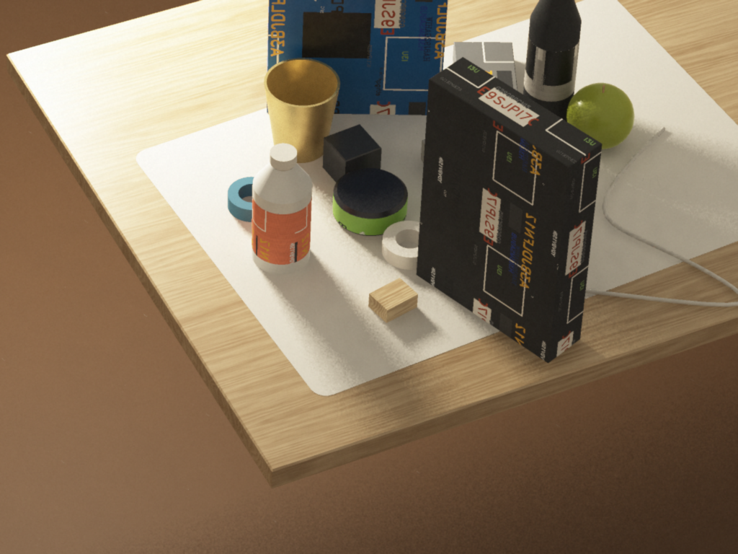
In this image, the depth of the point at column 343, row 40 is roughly 3.91 metres.
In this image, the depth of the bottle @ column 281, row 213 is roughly 3.72 metres.
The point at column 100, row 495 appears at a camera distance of 4.38 metres.
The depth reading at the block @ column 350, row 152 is 3.87 metres.
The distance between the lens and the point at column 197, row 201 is 3.87 metres.
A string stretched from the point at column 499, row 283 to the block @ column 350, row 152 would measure 0.28 metres.
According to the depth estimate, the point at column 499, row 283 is 3.69 metres from the camera.
